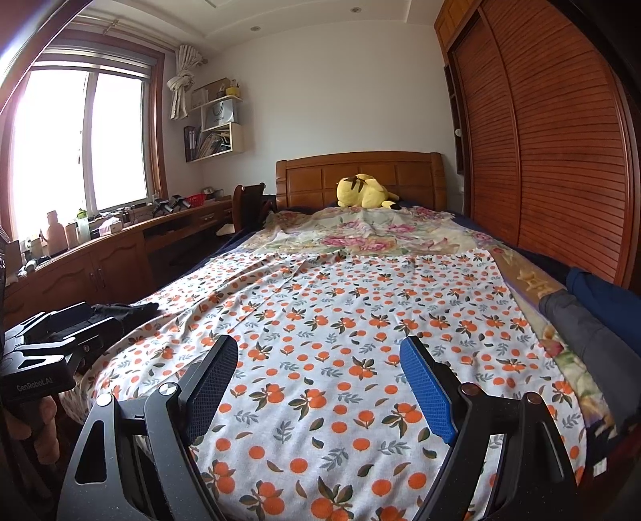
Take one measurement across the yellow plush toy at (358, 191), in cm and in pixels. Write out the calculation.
Real span ≈ 37.3 cm
Edges: (336, 191), (387, 191)
Span in the image = 387 - 336 = 51 px
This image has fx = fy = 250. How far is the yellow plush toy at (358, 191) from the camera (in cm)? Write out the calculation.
Depth = focal length · real span / span in the image = 250 · 37.3 / 51 = 182.8 cm
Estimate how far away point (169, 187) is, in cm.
175.5
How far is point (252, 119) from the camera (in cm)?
192.1
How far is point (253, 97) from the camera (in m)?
1.834
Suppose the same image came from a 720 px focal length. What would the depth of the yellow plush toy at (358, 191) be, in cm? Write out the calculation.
Depth = focal length · real span / span in the image = 720 · 37.3 / 51 = 526.6 cm
